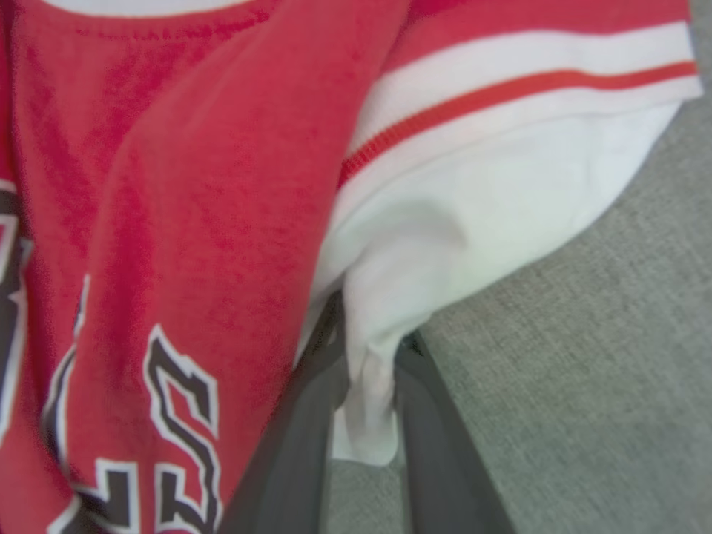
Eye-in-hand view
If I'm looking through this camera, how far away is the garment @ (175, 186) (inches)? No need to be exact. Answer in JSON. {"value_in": 3}
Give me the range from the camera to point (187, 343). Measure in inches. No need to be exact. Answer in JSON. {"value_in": 3}
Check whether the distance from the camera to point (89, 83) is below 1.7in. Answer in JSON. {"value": false}
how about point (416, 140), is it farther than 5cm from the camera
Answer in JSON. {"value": true}
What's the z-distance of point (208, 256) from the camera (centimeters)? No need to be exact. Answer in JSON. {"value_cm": 7}
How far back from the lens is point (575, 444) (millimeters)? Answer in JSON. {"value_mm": 90}
